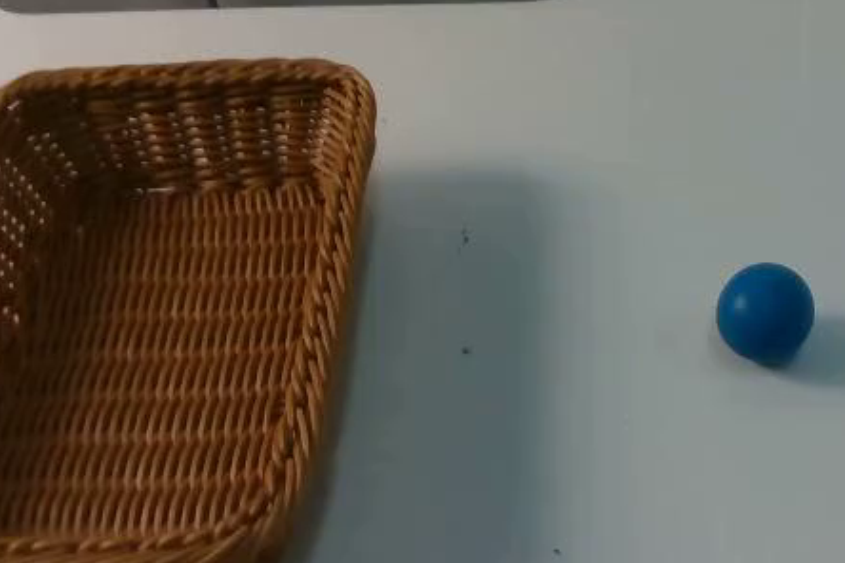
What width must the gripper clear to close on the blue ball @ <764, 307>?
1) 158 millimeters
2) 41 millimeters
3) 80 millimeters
2
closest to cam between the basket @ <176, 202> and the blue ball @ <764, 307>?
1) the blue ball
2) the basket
1
